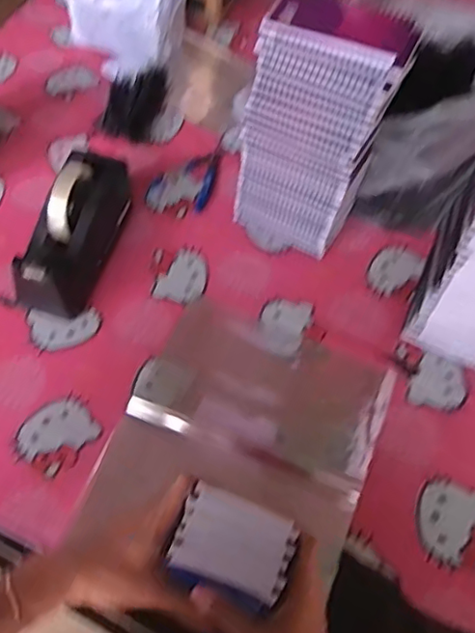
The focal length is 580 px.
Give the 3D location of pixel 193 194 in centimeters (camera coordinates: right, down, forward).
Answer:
(-6.4, -17.4, 81.5)

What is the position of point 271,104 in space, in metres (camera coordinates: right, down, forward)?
(0.036, -0.229, 0.620)

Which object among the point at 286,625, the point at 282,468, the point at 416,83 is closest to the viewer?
the point at 286,625

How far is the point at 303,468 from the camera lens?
0.634 meters

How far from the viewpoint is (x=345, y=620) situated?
0.558 metres

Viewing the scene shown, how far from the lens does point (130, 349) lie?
2.246ft

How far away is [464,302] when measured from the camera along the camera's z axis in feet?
2.023

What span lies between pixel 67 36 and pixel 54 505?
2.678 ft

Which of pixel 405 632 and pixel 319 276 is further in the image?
pixel 319 276

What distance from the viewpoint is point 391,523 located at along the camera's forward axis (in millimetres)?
602

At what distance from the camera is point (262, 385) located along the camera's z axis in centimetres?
67.8

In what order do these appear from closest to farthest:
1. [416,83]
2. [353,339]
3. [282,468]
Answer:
[282,468]
[353,339]
[416,83]

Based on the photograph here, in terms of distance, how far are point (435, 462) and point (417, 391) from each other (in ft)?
0.259

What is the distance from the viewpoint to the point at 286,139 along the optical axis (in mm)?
647

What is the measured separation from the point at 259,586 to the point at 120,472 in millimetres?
218

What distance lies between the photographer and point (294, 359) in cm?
69.4

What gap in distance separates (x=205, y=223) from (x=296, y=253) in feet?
0.428

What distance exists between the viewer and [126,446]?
624mm

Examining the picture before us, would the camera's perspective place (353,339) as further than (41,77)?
No

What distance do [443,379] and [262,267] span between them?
0.251 meters

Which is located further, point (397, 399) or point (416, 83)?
point (416, 83)

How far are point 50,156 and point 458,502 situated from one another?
68.8cm

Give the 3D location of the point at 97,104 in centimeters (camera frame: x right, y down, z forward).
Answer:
(-22.8, -34.6, 91.4)
